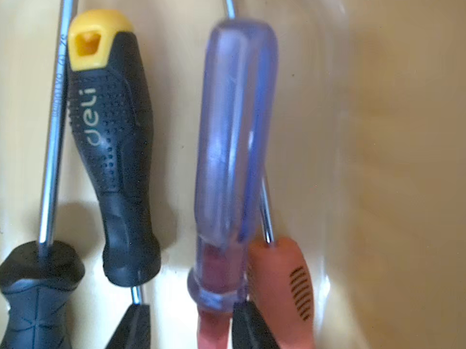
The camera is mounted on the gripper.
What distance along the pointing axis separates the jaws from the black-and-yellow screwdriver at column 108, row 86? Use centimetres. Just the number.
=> 3.0
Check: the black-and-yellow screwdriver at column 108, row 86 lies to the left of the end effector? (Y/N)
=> Y
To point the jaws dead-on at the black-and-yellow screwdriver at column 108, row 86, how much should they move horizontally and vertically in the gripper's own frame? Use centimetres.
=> 2.7 left, 5.8 up
